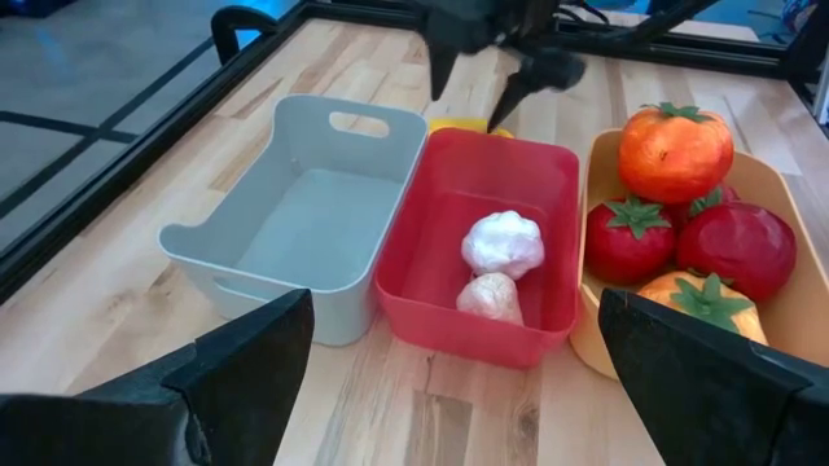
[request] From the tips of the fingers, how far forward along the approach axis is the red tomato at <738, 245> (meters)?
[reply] About 0.151 meters along the axis.
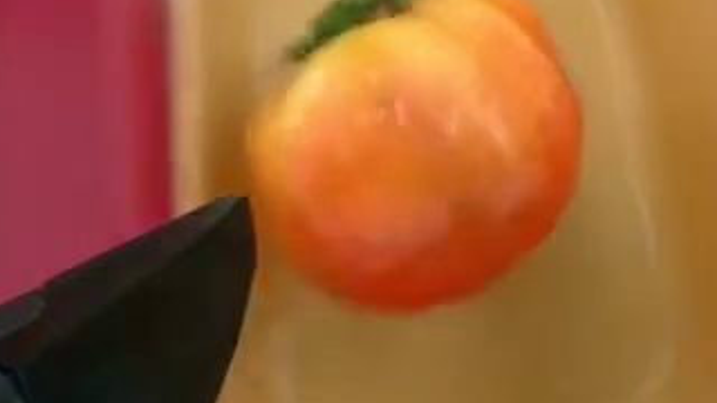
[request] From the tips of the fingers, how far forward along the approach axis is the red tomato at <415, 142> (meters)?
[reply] About 0.033 meters along the axis.
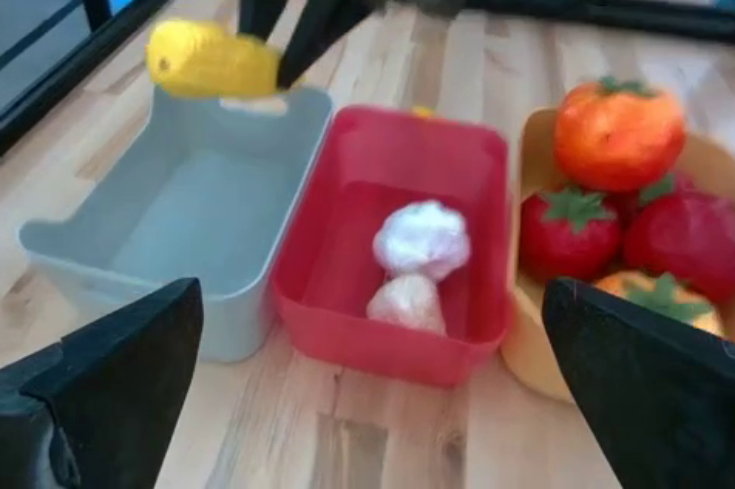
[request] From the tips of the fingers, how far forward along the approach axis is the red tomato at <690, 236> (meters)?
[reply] About 0.157 meters along the axis.
